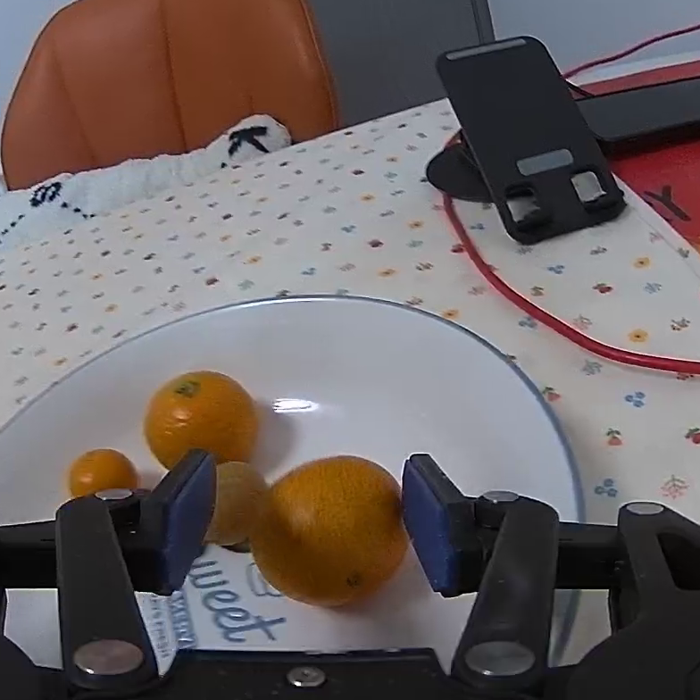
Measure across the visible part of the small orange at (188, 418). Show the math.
Actual size ≈ 3.8 cm
Edge pixels: (144, 422), (255, 413)
Size in the image = √((255 - 144)² + (422 - 413)²) = 111 px
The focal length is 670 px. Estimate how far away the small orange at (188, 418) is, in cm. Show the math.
Distance = focal length × actual size / size in the image = 670 × 3.8 / 111 = 22.9 cm
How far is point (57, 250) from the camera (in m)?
0.472
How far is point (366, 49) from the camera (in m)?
1.638
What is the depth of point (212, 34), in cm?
72.6
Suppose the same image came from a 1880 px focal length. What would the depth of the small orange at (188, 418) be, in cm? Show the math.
Distance = focal length × actual size / size in the image = 1880 × 3.8 / 111 = 64.4 cm
